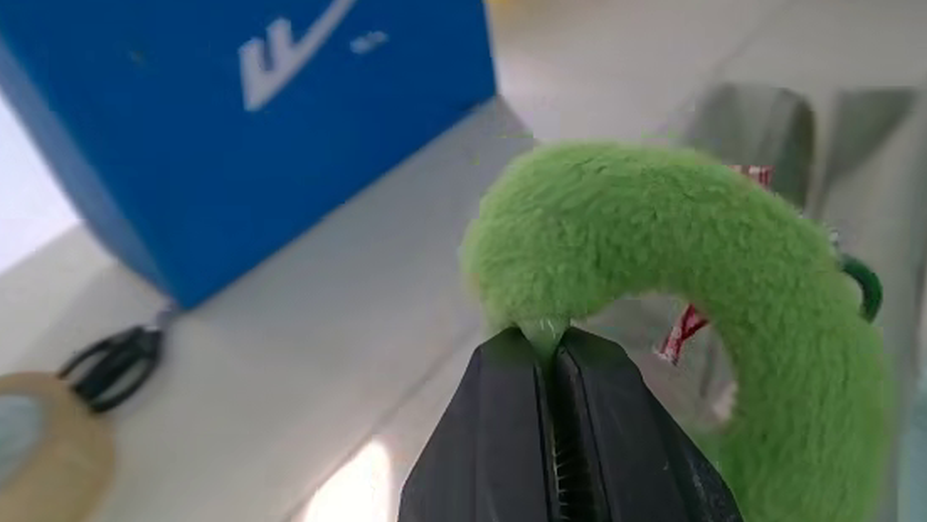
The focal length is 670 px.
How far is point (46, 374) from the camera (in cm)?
35.6
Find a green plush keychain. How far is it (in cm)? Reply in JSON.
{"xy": [732, 300], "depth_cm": 9.0}
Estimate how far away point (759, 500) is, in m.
0.090
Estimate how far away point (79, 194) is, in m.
0.438
